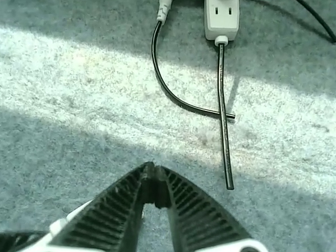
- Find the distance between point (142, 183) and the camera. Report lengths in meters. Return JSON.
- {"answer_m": 0.110}
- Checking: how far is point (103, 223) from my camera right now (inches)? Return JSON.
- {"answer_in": 3.4}
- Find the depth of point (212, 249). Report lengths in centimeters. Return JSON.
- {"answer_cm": 7.8}
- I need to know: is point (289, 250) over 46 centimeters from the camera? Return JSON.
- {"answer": false}
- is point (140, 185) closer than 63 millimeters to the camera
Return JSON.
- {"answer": false}
